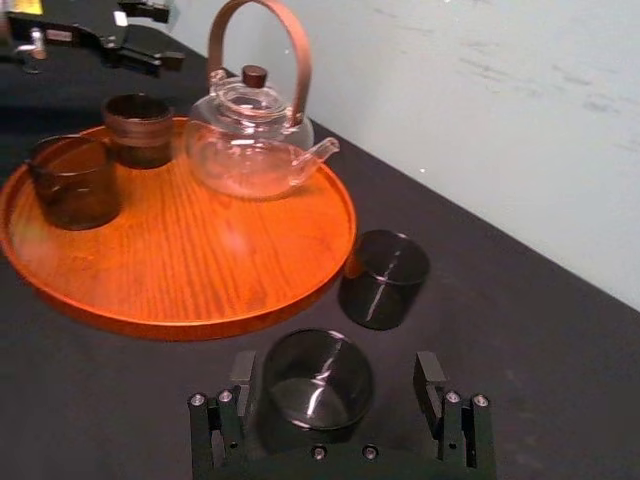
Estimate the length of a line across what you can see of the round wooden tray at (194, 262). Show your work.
Actual span ≈ 31.5 cm
Opposite edges: (29, 282), (342, 185)
Span in the image = sqrt((342 - 29)^2 + (282 - 185)^2) = 328 px
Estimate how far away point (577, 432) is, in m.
0.294
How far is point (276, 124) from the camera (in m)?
0.399
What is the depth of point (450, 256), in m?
0.432
